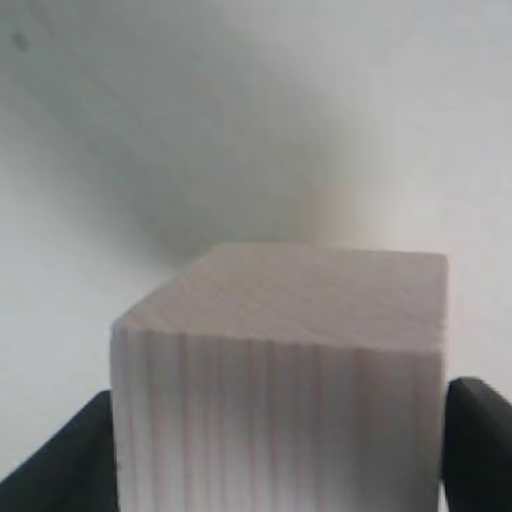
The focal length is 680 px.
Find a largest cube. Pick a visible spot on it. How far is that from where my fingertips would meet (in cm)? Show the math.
Where the fingertips would meet: pixel (286, 438), depth: about 12.0 cm
Largest cube: pixel (277, 373), depth: about 9.3 cm
Forward = object depth - fingertip depth = 9.3 - 12.0 = -2.7 cm
Right of the fingertips: about -0.2 cm
Down from the fingertips: about -1.6 cm
Straight-line distance = sqrt(forward^2 + right^2 + down^2) = sqrt((-2.7)^2 + (-0.2)^2 + (-1.6)^2) = 3.1 cm
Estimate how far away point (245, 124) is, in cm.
16.6
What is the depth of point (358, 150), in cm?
15.9
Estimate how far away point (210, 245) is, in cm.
18.2
